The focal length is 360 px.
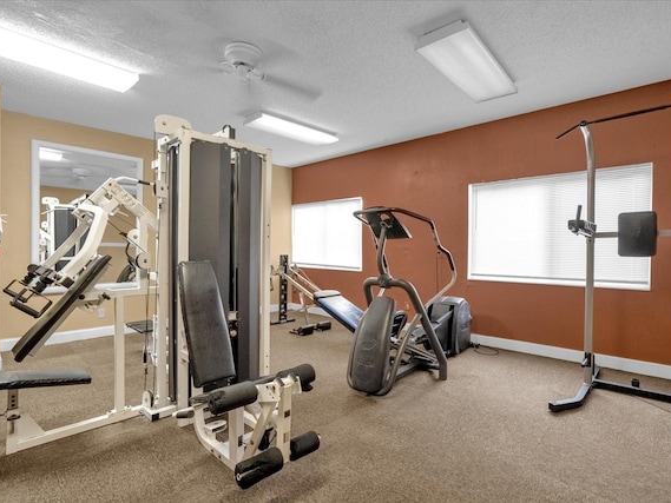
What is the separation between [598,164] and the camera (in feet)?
11.1

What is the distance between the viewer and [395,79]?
3073mm

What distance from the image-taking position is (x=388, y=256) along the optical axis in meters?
5.11

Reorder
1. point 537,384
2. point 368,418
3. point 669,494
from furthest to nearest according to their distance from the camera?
point 537,384, point 368,418, point 669,494

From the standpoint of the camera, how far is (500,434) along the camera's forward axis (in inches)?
86.1

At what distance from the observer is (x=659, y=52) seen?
2.55 meters

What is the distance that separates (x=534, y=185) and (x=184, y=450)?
4.03 metres

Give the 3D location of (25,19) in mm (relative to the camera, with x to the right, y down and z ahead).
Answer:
(-1975, -1482, 2339)

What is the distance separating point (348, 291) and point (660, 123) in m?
4.19

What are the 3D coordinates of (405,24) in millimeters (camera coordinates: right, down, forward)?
(453, -1476, 2290)

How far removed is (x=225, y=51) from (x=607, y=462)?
3.57 meters

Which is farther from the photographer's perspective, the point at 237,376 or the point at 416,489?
the point at 237,376

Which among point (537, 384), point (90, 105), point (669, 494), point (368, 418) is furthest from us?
point (90, 105)

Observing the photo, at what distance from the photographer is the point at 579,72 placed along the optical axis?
2878 millimetres

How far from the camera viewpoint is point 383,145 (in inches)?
204

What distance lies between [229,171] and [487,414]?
7.83ft

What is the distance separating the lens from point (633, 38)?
7.80ft

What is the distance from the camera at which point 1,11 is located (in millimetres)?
2262

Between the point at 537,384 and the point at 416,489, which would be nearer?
the point at 416,489

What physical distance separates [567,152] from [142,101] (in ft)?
14.3

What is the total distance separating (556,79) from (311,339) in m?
3.72

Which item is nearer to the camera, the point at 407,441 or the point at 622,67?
the point at 407,441

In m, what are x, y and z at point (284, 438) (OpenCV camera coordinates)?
(-0.22, 0.81, 1.54)
